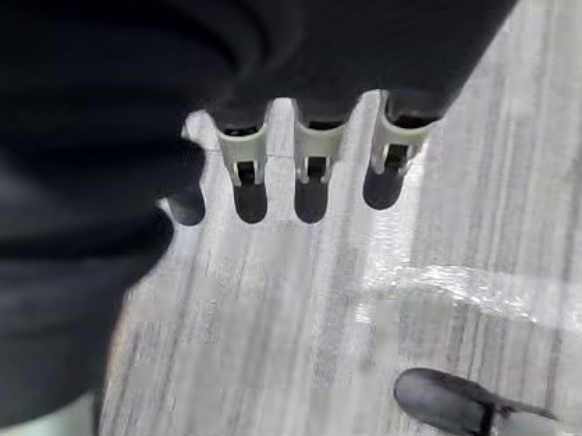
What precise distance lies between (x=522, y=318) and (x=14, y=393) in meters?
0.610

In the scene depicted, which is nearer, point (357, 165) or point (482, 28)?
point (482, 28)

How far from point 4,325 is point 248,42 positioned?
5.5 cm

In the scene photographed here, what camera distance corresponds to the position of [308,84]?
10.5 centimetres

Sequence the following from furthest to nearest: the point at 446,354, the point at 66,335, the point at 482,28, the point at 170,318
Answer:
the point at 170,318 > the point at 446,354 > the point at 482,28 > the point at 66,335

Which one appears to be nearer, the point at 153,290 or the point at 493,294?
the point at 493,294

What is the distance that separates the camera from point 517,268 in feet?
1.911

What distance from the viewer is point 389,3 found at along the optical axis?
8.0cm

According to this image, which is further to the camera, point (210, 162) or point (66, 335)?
point (210, 162)

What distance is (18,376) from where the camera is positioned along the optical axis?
0.197 feet

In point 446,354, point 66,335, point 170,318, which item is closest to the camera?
point 66,335

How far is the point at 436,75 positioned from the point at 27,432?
110 mm

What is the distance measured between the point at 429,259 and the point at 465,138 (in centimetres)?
17.1

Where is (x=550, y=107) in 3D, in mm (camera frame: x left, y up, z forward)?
(-332, 139, 622)

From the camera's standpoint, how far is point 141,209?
0.065 metres

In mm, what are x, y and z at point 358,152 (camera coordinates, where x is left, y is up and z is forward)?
(-95, 92, 656)

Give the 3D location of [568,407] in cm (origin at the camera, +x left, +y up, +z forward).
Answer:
(-32.3, -22.3, 53.6)

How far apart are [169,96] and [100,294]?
0.031 meters

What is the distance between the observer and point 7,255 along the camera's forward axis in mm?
54

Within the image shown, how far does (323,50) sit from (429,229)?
21.80 inches

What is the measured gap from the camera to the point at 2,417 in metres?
0.062

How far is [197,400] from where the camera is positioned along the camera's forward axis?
62.5cm

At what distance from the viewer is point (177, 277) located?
0.674 m
